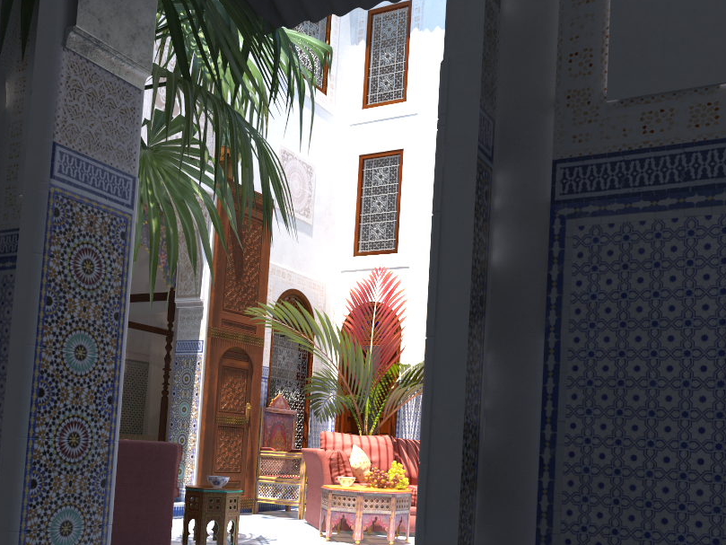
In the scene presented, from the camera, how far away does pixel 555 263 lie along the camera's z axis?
1633mm

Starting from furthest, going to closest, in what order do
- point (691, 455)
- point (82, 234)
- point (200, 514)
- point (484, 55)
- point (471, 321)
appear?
point (200, 514) > point (82, 234) > point (484, 55) > point (471, 321) > point (691, 455)

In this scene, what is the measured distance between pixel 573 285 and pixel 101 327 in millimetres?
1271

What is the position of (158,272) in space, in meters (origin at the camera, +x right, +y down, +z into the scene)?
(-2.38, 0.02, 9.37)

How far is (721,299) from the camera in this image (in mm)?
1454

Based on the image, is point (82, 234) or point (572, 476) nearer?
point (572, 476)

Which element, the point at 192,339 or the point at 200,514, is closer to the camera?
the point at 200,514

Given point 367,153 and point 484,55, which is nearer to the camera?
point 484,55

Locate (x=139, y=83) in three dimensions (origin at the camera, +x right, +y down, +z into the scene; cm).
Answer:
(-63, -52, 236)

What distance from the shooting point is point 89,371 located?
211cm

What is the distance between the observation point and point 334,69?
25.3ft

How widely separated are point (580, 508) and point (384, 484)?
345 cm

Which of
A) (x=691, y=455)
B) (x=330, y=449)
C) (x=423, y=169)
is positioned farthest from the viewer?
(x=423, y=169)

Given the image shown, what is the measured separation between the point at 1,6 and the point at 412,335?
482cm

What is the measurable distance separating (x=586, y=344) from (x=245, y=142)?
1552mm

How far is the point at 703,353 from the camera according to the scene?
1446mm

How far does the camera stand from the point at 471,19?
1.53m

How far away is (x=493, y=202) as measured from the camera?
1749 mm

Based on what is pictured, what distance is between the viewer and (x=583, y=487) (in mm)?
1494

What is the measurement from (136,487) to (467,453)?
214 cm

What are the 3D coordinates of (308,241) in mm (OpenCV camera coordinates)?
(-485, -267, 7159)

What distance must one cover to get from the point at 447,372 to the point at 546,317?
332 mm

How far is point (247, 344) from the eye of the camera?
6.13 m
